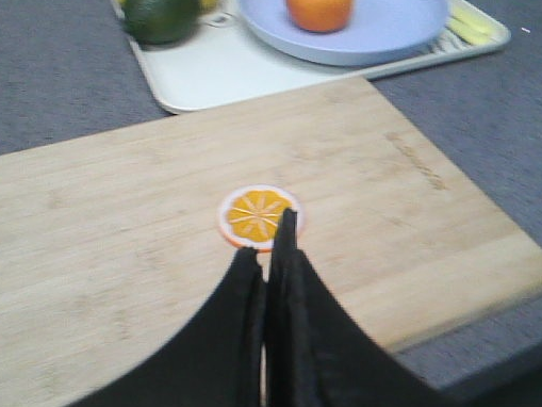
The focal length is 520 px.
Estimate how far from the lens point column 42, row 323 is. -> 0.296 m.
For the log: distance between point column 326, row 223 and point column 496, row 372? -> 0.131 m.
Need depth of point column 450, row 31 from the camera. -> 0.561 m.
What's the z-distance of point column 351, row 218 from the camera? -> 0.353 m.
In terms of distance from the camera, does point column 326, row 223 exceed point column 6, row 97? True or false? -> False.
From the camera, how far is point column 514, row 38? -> 0.559 m.
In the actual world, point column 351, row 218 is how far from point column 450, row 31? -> 0.320 m.
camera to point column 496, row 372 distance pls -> 0.306 m.
